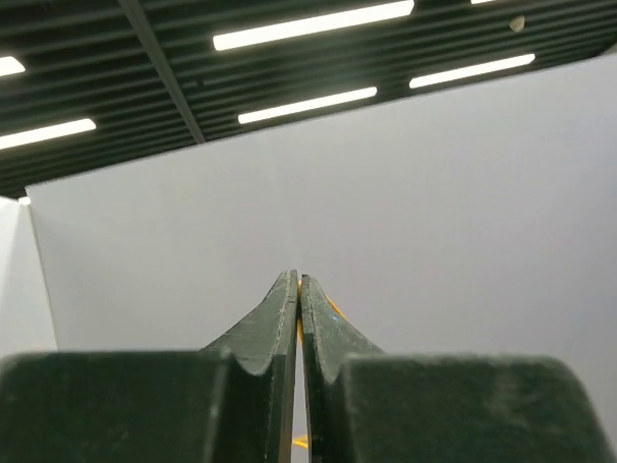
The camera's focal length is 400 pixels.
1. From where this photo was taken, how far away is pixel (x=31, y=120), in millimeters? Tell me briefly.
Pixel (x=31, y=120) is at a depth of 2600 mm.
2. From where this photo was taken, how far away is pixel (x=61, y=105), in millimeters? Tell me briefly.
Pixel (x=61, y=105) is at a depth of 2536 mm.
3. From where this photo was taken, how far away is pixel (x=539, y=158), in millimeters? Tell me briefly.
Pixel (x=539, y=158) is at a depth of 711 mm.
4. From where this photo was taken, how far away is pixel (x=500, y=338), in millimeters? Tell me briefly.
Pixel (x=500, y=338) is at a depth of 660 mm.
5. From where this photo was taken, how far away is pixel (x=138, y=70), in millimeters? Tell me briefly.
Pixel (x=138, y=70) is at a depth of 2359 mm.
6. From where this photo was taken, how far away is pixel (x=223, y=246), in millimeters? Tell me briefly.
Pixel (x=223, y=246) is at a depth of 644 mm.
